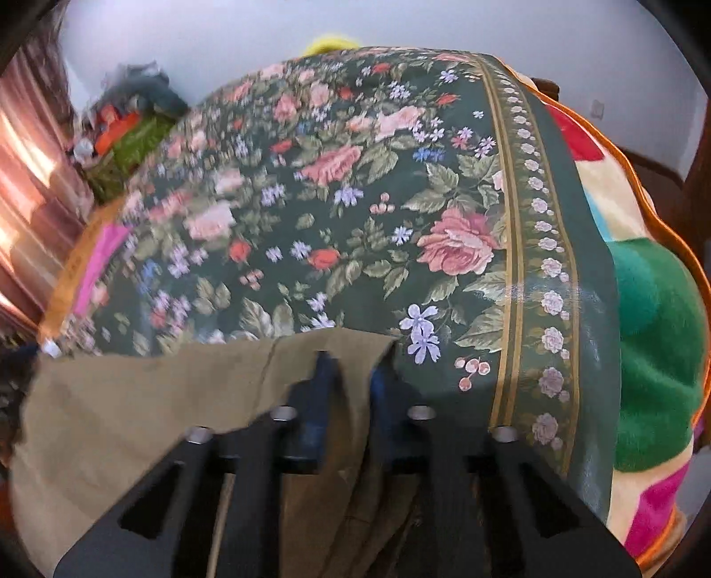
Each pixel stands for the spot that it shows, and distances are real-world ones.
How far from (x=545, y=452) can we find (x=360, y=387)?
0.08 metres

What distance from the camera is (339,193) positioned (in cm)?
22.2

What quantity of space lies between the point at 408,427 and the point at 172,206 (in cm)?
26.6

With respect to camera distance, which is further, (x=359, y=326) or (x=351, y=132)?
(x=351, y=132)

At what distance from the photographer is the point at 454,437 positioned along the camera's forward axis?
0.216 feet

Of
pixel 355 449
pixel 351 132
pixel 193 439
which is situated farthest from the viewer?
pixel 351 132

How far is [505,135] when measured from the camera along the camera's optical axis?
164mm

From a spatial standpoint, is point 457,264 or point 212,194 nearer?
point 457,264

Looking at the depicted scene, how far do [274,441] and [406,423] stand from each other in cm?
3.9

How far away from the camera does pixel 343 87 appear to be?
0.969 feet

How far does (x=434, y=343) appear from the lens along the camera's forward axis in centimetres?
11.9

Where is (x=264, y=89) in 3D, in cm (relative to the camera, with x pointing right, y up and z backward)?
(-15.0, 37.0, -37.6)

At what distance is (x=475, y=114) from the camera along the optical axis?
18.4cm

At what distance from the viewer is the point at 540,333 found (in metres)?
0.10

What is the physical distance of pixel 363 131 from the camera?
0.823 ft

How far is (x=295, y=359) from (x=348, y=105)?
1.065ft

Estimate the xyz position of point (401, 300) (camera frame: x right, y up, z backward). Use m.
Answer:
(0.028, -0.003, -0.143)

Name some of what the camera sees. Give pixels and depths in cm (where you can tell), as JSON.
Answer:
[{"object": "pants", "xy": [133, 400], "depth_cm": 12.9}, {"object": "colourful blanket", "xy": [653, 311]}]
